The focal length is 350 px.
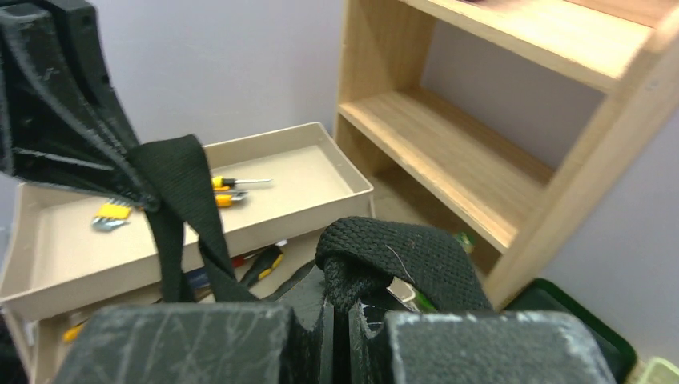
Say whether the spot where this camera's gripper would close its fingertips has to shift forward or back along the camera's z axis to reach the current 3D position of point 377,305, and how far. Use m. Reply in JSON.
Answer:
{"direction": "back", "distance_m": 0.064}

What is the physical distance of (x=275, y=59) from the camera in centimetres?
74.4

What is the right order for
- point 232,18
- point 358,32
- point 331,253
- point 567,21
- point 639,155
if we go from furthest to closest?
point 232,18
point 358,32
point 639,155
point 567,21
point 331,253

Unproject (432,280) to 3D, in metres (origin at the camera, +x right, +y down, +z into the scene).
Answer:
(0.021, 0.021, 0.086)

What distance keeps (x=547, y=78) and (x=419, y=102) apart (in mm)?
216

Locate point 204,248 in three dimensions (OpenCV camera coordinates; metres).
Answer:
(-0.087, 0.032, 0.213)

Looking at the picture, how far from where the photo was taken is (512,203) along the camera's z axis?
1.548 feet

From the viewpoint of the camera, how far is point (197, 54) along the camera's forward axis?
0.647m

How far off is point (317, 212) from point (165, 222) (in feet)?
0.735

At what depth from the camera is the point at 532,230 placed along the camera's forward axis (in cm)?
38.1

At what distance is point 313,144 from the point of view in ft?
1.876

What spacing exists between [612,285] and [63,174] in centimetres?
69.1

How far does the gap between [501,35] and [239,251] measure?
0.361 metres

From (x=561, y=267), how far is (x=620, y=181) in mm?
189

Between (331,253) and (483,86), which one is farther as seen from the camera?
(483,86)

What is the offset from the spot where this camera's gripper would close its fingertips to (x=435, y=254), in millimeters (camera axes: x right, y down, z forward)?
(25, -11, -59)

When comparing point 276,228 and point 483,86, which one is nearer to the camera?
point 276,228

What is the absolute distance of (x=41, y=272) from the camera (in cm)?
36.6

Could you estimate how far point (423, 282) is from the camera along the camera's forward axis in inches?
3.36

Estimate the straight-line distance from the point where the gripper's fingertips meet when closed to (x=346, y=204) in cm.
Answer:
30.0

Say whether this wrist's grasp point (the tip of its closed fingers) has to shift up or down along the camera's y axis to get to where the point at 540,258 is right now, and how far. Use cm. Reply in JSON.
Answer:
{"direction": "down", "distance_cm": 6.8}

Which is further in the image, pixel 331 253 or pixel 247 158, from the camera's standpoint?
pixel 247 158

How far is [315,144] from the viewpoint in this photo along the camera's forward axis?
572mm

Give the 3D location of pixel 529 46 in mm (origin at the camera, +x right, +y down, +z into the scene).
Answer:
(168, -138, 314)

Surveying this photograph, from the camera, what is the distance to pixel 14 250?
13.94 inches

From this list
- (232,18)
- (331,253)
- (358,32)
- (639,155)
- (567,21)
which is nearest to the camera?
(331,253)

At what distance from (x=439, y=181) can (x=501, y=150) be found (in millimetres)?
151
